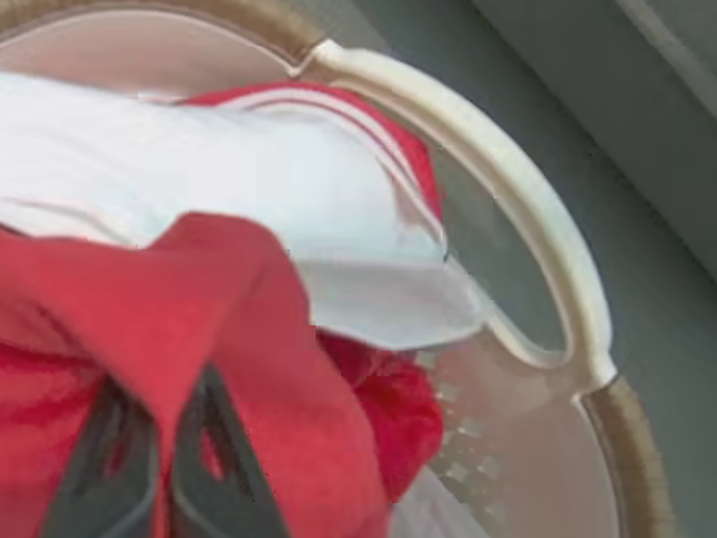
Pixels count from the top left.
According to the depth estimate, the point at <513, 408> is 24.2 cm from the camera.
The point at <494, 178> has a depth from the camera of 21.1 cm.
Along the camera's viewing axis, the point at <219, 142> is 17.0 cm out.
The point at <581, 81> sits 37.8 cm from the camera.
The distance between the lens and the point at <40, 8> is 19.1 cm.
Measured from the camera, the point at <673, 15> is 32.3 cm away.
